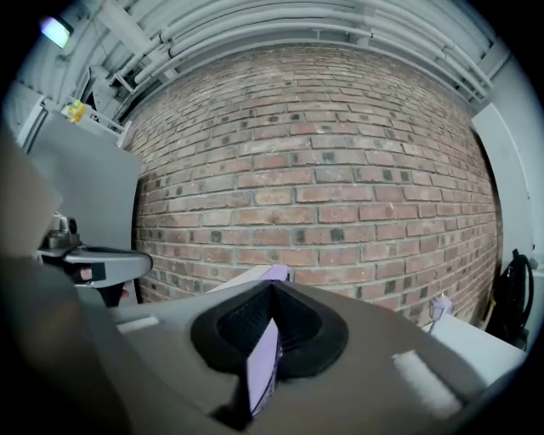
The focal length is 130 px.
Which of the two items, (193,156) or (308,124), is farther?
(193,156)

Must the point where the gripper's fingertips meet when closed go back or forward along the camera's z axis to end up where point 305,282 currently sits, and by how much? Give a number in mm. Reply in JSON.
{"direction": "forward", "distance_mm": 226}

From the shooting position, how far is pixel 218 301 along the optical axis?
64 millimetres

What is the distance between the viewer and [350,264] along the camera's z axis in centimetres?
31.8

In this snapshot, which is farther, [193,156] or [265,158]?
[193,156]

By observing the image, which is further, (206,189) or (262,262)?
(206,189)

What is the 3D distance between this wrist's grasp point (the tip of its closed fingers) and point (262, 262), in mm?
268

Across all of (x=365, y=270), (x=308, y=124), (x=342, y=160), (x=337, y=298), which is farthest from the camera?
(x=308, y=124)

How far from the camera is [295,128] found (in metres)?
0.395

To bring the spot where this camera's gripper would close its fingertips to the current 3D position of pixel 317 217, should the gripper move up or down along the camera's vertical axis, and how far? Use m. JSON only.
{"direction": "up", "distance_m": 0.046}

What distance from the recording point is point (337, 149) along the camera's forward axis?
36.3cm

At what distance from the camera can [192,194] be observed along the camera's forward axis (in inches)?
16.89

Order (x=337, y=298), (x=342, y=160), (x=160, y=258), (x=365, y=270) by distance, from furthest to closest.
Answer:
(x=160, y=258), (x=342, y=160), (x=365, y=270), (x=337, y=298)

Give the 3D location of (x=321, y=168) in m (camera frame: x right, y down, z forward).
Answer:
(0.155, -0.144, 0.364)

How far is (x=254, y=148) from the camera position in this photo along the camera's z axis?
409 mm

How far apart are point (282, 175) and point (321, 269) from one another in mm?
299

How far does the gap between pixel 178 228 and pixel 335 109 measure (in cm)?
75.6

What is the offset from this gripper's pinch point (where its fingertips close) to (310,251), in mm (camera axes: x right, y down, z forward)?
(118, 49, 235)

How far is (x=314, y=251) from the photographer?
34.1 centimetres

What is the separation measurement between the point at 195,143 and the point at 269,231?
0.493 m

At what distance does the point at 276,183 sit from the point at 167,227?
0.460 metres

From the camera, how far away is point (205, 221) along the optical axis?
406 millimetres

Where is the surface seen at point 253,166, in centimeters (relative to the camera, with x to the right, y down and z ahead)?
(-5.6, -16.1, 40.0)

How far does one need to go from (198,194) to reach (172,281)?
1.194 feet

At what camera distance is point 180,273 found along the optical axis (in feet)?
1.322

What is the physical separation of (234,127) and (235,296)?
554 mm

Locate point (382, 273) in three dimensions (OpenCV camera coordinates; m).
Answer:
(0.336, 0.177, 0.296)
